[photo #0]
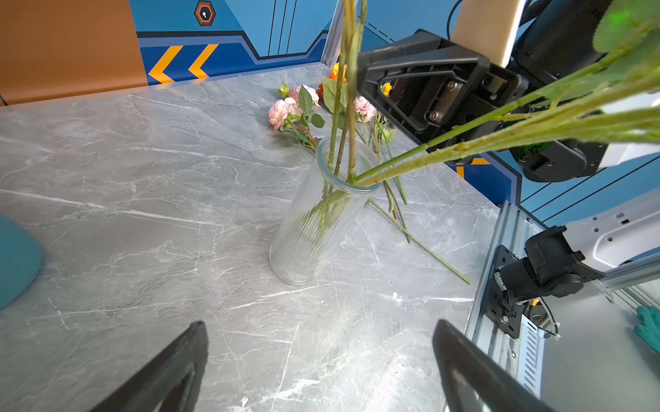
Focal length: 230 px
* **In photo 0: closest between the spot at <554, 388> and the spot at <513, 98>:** The spot at <513, 98>
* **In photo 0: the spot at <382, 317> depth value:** 352 millimeters
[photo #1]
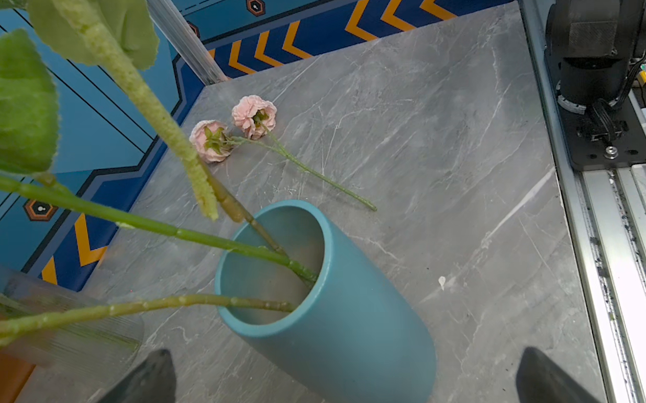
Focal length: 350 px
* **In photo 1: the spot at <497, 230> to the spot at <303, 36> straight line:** 612 millimeters
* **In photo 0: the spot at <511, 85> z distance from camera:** 155 millimeters
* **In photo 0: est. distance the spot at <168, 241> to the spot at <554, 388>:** 641 millimeters
